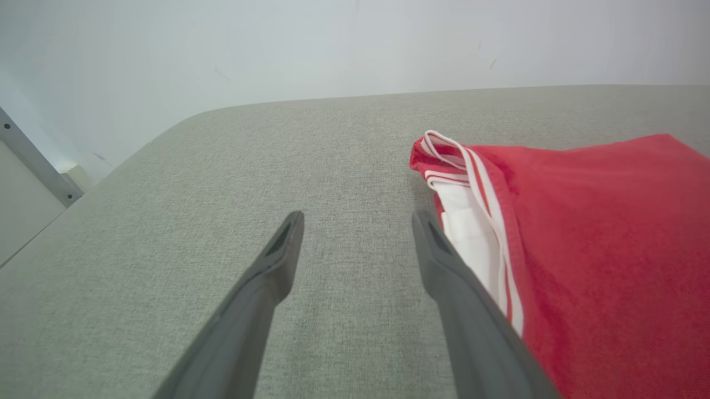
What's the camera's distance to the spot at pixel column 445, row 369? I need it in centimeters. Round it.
Measured from the camera, the spot at pixel column 445, row 369 is 13 centimeters away.
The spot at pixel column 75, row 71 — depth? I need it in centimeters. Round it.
Measured from the camera, the spot at pixel column 75, row 71 is 62 centimeters away.
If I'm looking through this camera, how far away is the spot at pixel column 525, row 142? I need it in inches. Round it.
The spot at pixel column 525, row 142 is at a depth of 10 inches.
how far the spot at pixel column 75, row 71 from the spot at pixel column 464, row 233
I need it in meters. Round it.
The segment joining the spot at pixel column 75, row 71 and the spot at pixel column 464, row 233 has a length of 0.95 meters.
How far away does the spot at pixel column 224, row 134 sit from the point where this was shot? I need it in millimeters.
In camera coordinates, the spot at pixel column 224, row 134 has a depth of 354 millimeters.
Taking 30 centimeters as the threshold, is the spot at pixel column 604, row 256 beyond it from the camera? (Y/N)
N.
